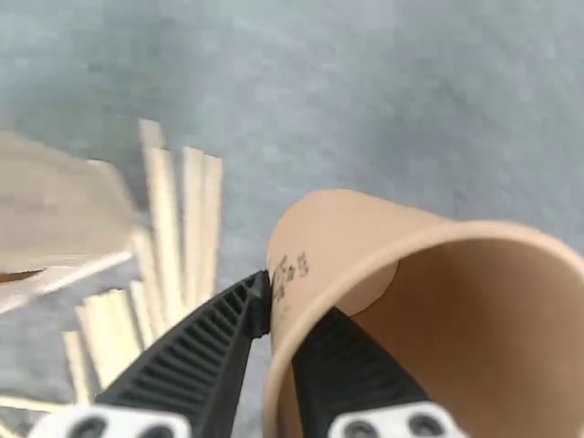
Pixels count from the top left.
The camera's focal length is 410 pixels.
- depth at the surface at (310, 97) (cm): 29
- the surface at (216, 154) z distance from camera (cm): 29
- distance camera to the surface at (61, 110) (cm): 30
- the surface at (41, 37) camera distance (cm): 30
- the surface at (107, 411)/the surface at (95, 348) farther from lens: surface at (95, 348)
